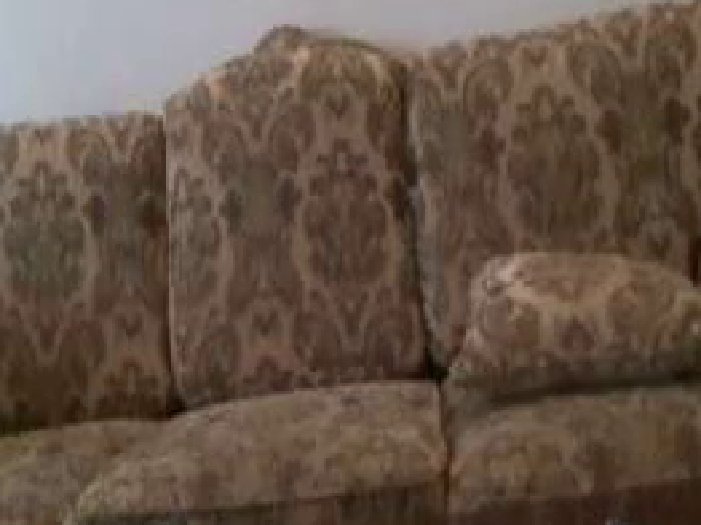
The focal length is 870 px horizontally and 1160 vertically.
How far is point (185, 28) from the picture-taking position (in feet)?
7.009

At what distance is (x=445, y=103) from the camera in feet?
5.937

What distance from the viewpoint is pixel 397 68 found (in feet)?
6.108

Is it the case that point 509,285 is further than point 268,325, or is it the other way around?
point 268,325

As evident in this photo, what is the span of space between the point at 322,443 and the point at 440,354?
53.6 centimetres

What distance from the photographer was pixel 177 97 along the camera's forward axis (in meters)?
1.916

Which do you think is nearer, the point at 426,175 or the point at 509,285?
the point at 509,285

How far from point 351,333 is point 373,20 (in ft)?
2.089

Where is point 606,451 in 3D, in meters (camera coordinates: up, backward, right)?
(-0.192, -1.186, 0.347)

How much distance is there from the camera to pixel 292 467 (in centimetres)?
123.4

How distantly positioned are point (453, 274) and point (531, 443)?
1.855 ft

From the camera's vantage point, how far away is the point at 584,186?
5.691 ft

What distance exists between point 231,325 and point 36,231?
0.461 metres

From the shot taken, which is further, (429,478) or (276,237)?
(276,237)

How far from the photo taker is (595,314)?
53.44 inches

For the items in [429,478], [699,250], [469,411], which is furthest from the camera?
[699,250]

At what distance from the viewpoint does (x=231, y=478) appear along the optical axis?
1.234 m

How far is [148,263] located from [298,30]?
55.3 centimetres

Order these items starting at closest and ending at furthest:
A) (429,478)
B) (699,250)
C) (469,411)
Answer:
(429,478) < (469,411) < (699,250)

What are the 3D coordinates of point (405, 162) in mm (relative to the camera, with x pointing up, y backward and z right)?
(157, -1821, 113)

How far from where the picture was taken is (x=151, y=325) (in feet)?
6.009

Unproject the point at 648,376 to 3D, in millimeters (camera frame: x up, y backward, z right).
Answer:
(-128, -1313, 448)

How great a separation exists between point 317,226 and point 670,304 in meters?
0.736
